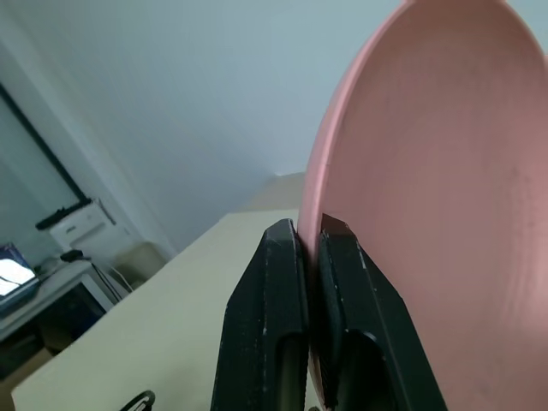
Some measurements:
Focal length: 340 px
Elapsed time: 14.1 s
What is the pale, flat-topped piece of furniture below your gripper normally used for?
It looks like a table, which is normally used for putting things on or working at.
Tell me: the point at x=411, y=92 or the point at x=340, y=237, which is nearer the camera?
the point at x=340, y=237
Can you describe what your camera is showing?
My black gripper fingers are pinching the rim of a pink, dish-like object above a pale tabletop, with a white wall and a blurry desk area in the background.
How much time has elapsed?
14.1 seconds have elapsed.
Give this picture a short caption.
Gripper holding a pink dish
